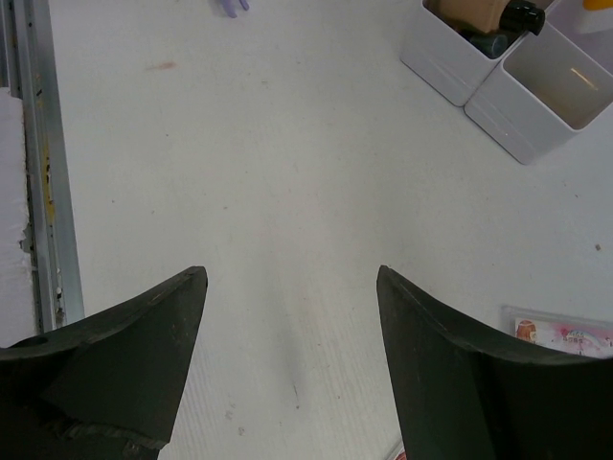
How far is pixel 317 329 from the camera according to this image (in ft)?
1.064

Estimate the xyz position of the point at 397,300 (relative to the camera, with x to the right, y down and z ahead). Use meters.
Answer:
(0.029, 0.021, 0.119)

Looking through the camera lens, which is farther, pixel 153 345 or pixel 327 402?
pixel 327 402

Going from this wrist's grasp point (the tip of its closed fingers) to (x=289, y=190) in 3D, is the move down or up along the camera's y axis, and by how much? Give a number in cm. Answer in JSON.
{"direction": "up", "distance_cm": 6.0}

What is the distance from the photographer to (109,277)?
12.71 inches

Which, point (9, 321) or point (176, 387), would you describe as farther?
point (9, 321)

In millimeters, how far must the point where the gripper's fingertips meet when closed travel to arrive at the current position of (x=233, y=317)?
189

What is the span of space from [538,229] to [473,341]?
0.351 metres

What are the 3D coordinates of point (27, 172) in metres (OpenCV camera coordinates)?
(-0.261, -0.059, 0.346)

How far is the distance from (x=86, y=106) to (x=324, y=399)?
356 mm

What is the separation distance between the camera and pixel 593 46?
0.350m

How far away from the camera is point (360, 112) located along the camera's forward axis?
0.390 metres

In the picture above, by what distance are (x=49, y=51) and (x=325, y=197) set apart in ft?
1.069

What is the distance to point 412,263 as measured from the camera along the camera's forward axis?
348 millimetres

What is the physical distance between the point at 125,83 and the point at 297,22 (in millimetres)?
197

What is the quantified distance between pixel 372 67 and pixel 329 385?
0.327 metres

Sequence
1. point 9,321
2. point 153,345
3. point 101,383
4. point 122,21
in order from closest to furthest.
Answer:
point 101,383
point 153,345
point 9,321
point 122,21

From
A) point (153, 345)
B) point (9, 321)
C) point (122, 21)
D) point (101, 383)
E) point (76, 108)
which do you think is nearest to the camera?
point (101, 383)

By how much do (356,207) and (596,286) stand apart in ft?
0.795

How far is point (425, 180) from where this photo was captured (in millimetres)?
374

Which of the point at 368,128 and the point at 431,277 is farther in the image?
the point at 368,128

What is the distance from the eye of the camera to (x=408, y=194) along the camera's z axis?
1.207 ft

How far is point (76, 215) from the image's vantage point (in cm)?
33.6

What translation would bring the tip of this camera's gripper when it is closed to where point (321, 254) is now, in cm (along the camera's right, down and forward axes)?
(2.0, 0.1, 19.4)

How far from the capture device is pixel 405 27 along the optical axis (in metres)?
0.428

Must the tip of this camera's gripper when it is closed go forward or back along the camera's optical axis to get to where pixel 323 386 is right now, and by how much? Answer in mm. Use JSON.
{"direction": "forward", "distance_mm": 162}

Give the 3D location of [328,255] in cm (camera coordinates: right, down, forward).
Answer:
(1.9, 1.8, 34.4)
